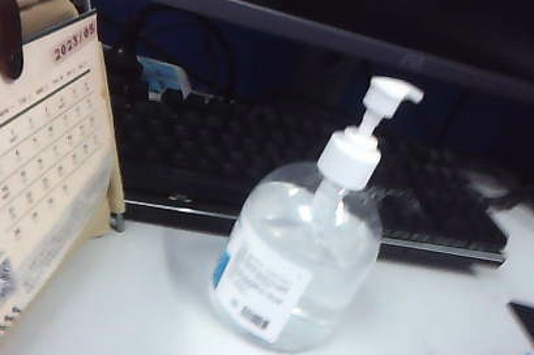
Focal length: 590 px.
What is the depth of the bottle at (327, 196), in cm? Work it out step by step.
Actual size ≈ 16.8 cm
Edges: (256, 340), (388, 77)
Size in pixels = √((388 - 256)² + (340 - 77)²) = 294 px
Distance from the camera = focal length · actual size / size in pixels = 590 · 16.8 / 294 = 33.7 cm
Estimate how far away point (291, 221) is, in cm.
32.9
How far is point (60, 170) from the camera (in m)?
0.299
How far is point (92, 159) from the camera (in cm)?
33.2
